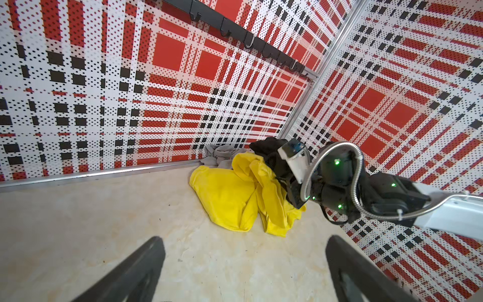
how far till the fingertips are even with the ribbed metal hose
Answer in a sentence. The along-axis distance from the fingertips to the ribbed metal hose works out to 13.2 centimetres.
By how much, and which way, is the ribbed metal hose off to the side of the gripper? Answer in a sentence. The left/right gap between the gripper fingers and the ribbed metal hose measures 29.8 centimetres to the right.
